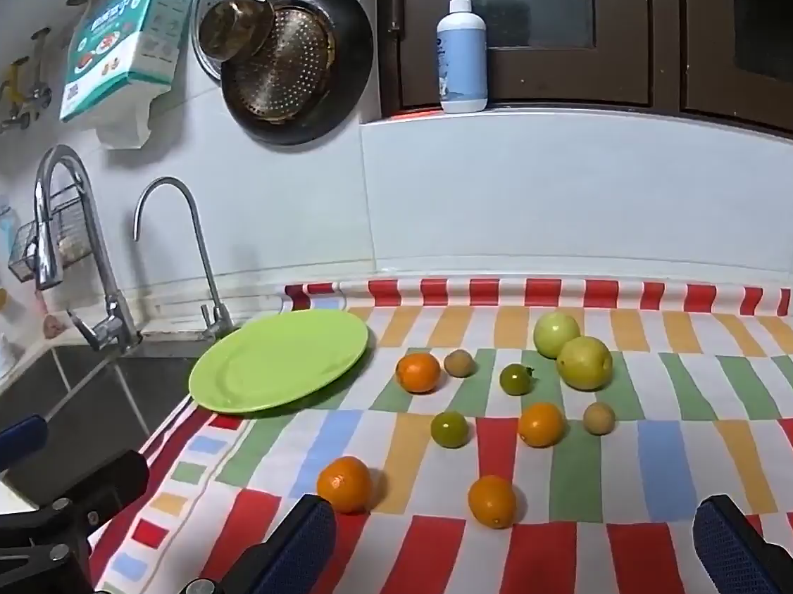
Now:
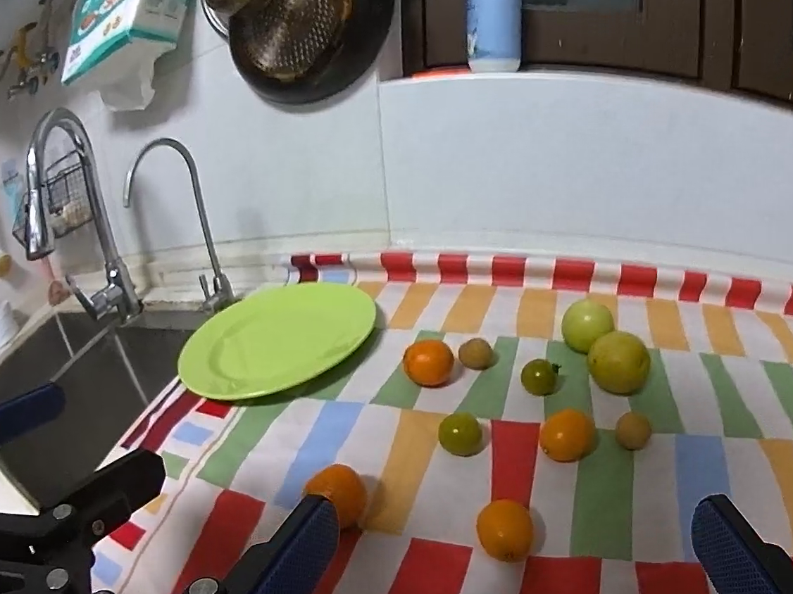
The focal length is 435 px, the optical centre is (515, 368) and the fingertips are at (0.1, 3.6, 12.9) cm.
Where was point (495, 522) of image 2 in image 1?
[483, 494]
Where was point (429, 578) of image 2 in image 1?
[430, 546]
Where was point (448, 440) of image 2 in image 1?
[440, 434]
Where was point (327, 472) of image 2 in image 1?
[339, 463]
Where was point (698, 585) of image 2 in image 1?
[663, 540]
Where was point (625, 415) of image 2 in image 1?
[591, 406]
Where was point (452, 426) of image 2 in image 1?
[442, 422]
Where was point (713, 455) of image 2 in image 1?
[672, 436]
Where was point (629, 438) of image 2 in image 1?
[596, 425]
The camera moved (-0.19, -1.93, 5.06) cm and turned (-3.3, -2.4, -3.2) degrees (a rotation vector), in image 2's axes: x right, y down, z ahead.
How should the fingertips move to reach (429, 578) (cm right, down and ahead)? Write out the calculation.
Match in image 1: (430, 546)
Lens distortion: too large to triangulate
Estimated depth ~ 21.7 cm
Right of the camera ~ -4.7 cm
Down from the camera ~ 11.6 cm
From the fingertips = (right, down, depth) - fingertips = (-4.7, 11.6, 21.7) - (0.1, 3.6, 12.9) = (-4.8, 8.0, 8.8) cm
Between the fingers? no
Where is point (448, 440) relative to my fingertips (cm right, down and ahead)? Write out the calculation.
Match in image 1: (440, 434)
Lens distortion: small
With the camera's turn undone = (440, 434) rotated by (3.3, 2.4, 3.2) degrees = (456, 405)
Shift in y = 405 - 440 = -35 px
Pixels from centre = 405 - 368 = 37 px
Depth = (focal length * move down - pixels from centre * move ahead) / shift = (435 * (-1.93) - 37 * 5.06) / (-35) = (-839.55 - 187.22) / (-35) = -1026.77 / (-35) = 29.3 cm
Right of the camera = (x - centre x) * depth / focal length = (448 - 515) * 29.3 / 435 = -4.5 cm
Down from the camera = (y - centre y) * depth / focal length = (440 - 368) * 29.3 / 435 = 4.8 cm
From the fingertips = (right, down, depth) - fingertips = (-4.5, 4.8, 29.3) - (0.1, 3.6, 12.9) = (-4.6, 1.2, 16.4) cm
Between the fingers? no
